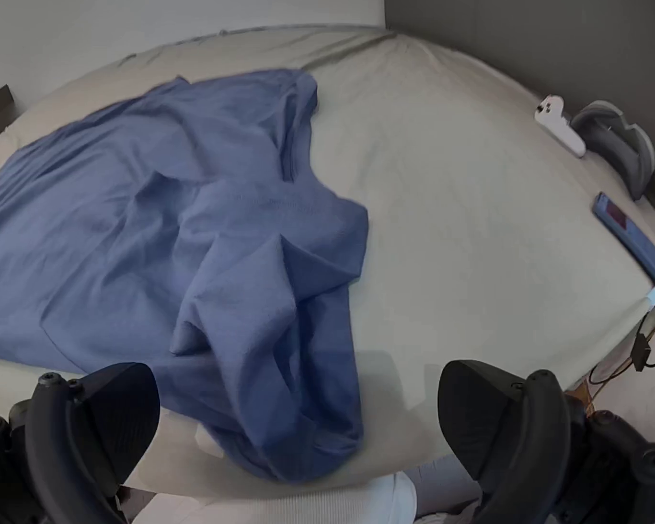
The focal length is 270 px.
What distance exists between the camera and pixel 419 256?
140mm

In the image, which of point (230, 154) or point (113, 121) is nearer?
point (230, 154)

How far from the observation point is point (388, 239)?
14.3 cm

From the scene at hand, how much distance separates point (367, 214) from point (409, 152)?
65 millimetres

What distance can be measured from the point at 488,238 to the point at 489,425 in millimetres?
103

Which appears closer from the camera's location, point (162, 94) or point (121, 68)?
point (162, 94)

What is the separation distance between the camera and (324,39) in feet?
0.94

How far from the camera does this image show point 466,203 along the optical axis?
15.4 centimetres

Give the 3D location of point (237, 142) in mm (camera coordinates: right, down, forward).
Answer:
(-65, -87, 178)

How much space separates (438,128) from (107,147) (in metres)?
0.30

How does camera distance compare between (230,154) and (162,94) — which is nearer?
(230,154)

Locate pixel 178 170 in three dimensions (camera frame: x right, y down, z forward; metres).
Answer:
(-0.107, -0.065, 0.167)

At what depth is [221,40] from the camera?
0.31 meters

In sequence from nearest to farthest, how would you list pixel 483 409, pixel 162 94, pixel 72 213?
pixel 483 409 < pixel 72 213 < pixel 162 94

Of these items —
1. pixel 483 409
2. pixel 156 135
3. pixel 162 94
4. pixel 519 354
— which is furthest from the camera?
pixel 162 94

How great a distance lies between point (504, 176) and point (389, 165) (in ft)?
0.30

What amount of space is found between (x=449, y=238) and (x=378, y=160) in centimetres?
6.9

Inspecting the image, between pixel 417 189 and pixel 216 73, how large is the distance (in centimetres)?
26.4

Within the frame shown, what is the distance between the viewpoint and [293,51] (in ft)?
0.87

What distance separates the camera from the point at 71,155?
0.604 ft

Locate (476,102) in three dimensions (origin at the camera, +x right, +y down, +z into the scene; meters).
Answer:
(0.154, -0.153, 0.214)

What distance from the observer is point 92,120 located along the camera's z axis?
0.21 m

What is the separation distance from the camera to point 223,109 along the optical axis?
20.2cm
